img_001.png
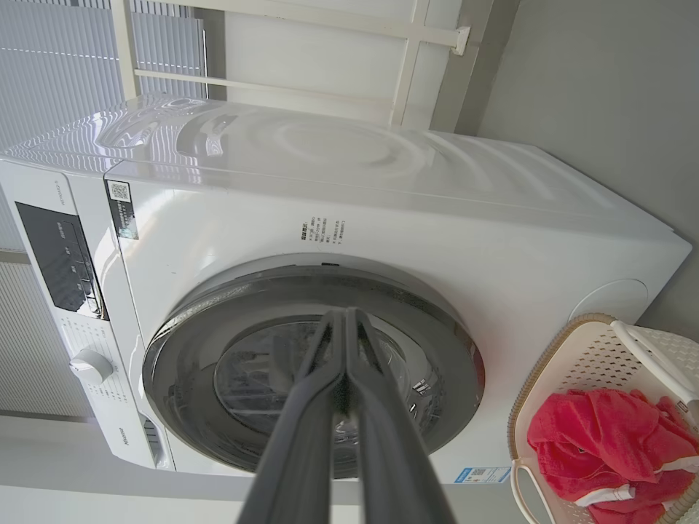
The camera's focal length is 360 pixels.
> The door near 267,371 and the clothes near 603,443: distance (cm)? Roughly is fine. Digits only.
43
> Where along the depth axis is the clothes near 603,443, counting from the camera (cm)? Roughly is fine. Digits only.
39
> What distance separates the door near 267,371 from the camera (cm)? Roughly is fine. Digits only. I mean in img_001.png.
54
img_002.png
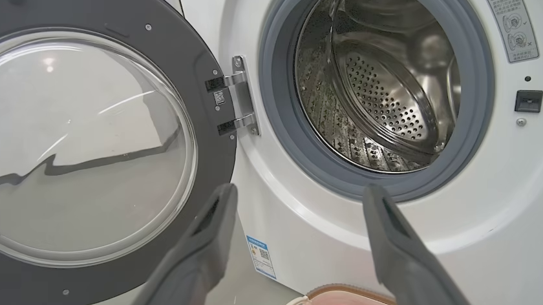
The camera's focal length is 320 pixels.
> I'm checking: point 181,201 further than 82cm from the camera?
no
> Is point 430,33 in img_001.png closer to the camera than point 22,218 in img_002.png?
no
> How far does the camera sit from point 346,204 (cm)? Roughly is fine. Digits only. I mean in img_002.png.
51
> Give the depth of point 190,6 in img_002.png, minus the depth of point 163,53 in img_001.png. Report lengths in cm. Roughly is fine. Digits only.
-52
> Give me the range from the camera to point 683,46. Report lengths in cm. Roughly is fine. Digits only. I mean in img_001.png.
47
